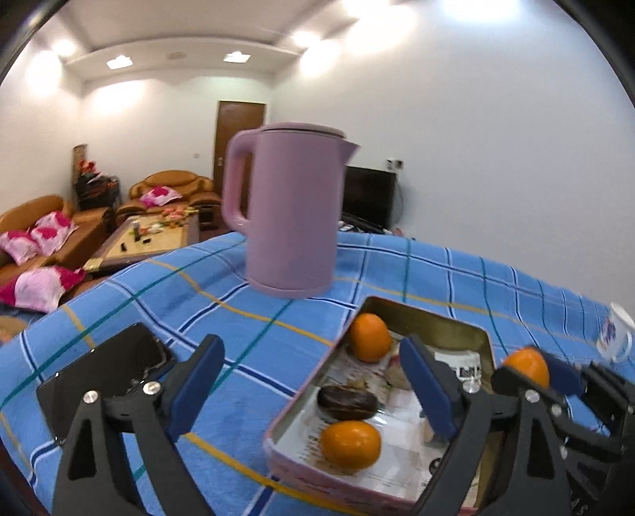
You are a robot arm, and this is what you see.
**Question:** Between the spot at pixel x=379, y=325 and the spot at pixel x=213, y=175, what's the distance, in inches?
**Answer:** 169 in.

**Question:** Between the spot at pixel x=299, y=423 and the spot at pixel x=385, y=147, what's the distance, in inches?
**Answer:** 83 in.

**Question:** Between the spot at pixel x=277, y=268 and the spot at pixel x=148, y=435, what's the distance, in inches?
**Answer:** 11 in.

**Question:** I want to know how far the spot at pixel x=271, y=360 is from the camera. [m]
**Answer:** 0.22 m.

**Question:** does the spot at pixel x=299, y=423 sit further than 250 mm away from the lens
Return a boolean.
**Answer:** False

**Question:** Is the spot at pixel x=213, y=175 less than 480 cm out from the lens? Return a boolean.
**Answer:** True

